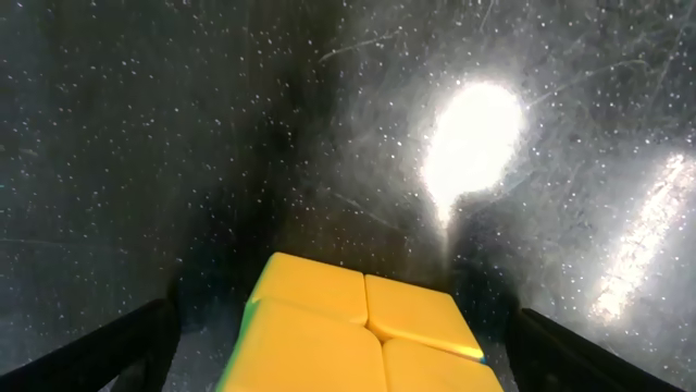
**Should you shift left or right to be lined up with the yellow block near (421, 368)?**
It's right for the yellow block near (421, 368).

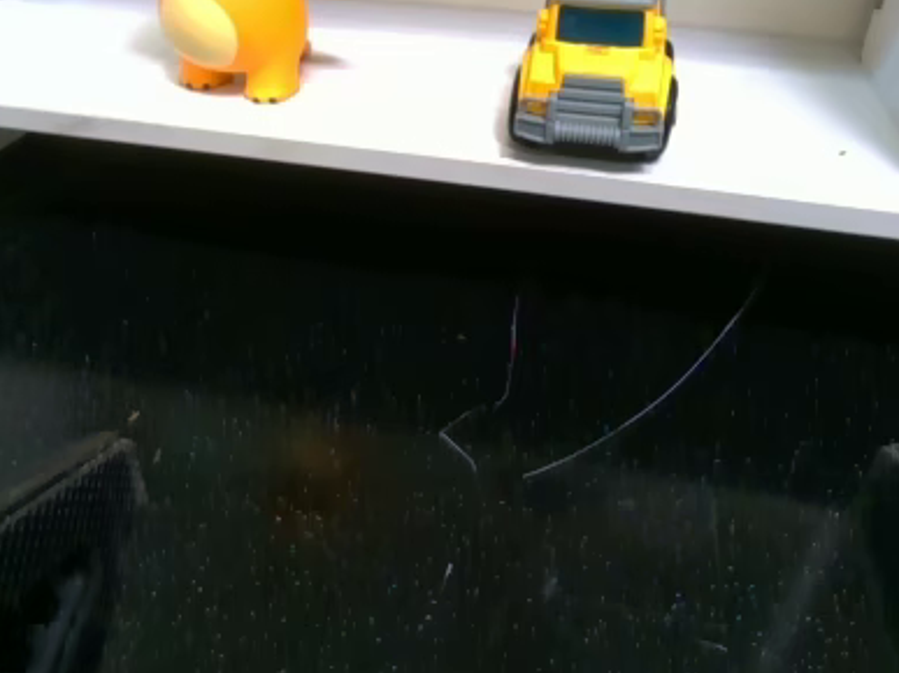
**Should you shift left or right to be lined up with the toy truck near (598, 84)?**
It's right for the toy truck near (598, 84).

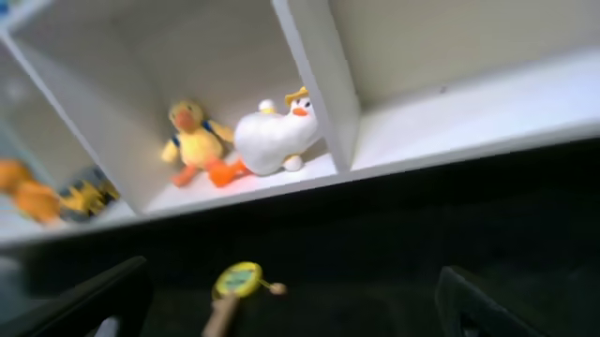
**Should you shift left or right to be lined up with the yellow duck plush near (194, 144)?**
It's left for the yellow duck plush near (194, 144).

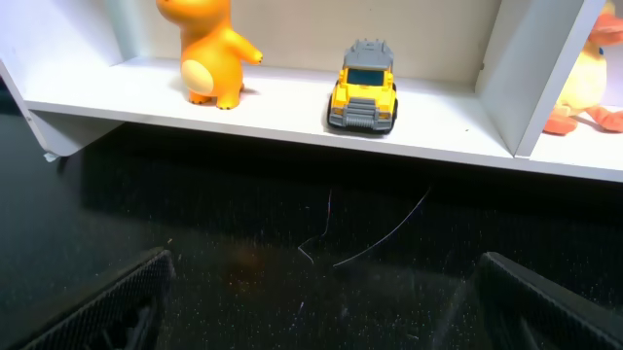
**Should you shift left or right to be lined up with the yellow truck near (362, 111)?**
It's right for the yellow truck near (362, 111).

